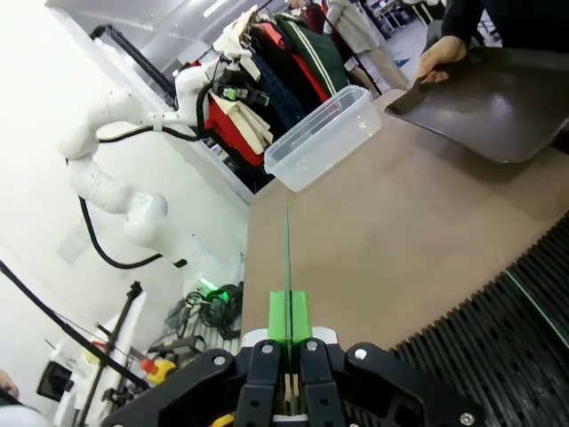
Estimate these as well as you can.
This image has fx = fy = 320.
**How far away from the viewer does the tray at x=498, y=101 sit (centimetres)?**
~39.7 centimetres

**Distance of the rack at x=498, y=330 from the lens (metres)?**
~0.237 metres

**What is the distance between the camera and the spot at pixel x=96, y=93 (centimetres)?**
~162.7 centimetres

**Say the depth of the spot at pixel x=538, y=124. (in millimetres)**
~304 millimetres

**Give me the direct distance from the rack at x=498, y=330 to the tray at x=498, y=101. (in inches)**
~13.9 inches

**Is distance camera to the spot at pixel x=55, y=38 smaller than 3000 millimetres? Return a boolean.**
true

